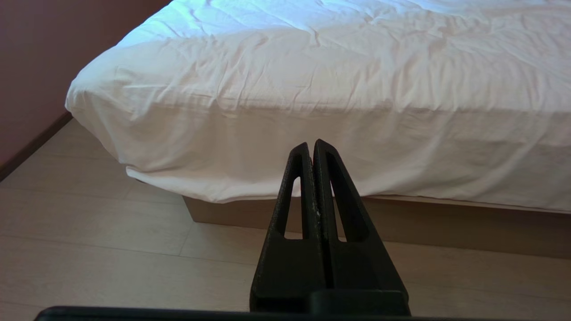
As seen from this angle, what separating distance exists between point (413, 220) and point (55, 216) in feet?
4.120

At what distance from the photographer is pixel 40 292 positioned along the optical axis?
89.1 centimetres

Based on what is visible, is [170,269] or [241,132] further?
[170,269]

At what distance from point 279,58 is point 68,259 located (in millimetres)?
952

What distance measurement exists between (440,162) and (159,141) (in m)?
0.608

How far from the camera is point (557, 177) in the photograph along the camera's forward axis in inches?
22.09

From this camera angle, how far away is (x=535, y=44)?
0.622 meters

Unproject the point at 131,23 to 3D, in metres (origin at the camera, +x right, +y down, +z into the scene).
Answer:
(-0.994, -0.914, 1.899)

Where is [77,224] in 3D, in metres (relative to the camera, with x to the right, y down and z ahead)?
(-0.748, 0.222, 1.056)

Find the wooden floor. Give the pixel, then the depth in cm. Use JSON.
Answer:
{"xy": [89, 250], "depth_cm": 98.2}

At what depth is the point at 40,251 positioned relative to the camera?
990 mm

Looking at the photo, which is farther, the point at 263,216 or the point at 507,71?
the point at 263,216

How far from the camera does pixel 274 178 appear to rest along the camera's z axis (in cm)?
68.1

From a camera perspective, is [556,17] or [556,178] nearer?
[556,178]

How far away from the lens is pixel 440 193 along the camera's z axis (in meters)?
0.638

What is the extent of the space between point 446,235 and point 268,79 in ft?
2.346

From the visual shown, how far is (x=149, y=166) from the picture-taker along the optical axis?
2.361 ft

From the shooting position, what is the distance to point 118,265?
937 millimetres
